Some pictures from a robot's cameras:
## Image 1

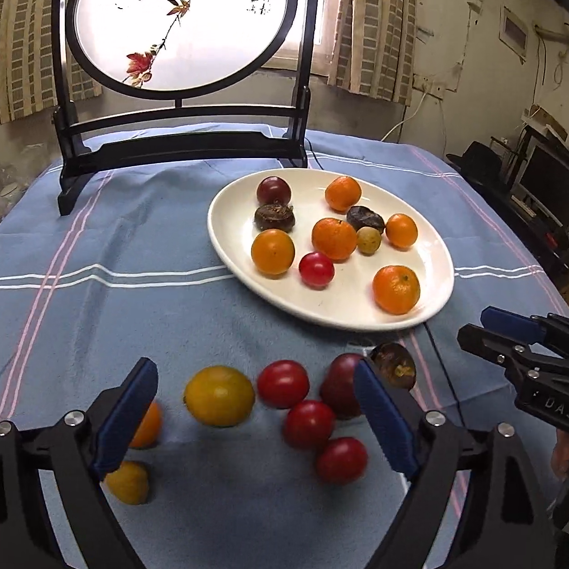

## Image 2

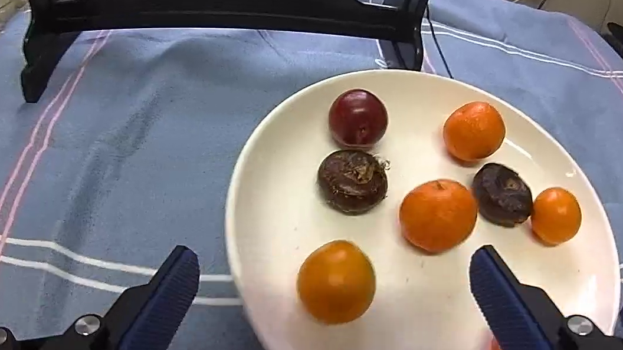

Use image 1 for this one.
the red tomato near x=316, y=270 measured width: 3.1 cm.
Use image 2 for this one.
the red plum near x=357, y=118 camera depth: 22.6 cm.
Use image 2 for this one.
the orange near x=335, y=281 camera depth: 15.3 cm.
